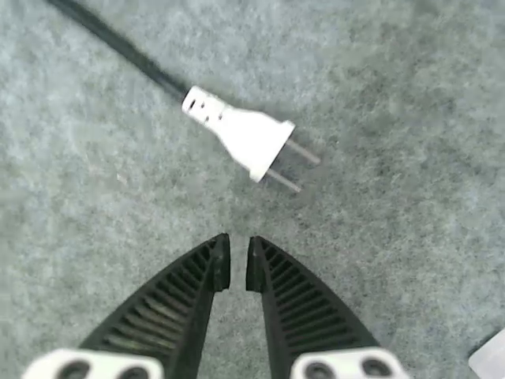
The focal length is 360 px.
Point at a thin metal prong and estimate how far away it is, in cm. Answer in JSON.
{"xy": [274, 174], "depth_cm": 14.1}
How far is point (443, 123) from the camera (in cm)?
14.2
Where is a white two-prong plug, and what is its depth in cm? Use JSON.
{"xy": [253, 137], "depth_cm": 12.6}
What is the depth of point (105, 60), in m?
0.132
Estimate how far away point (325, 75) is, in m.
0.137
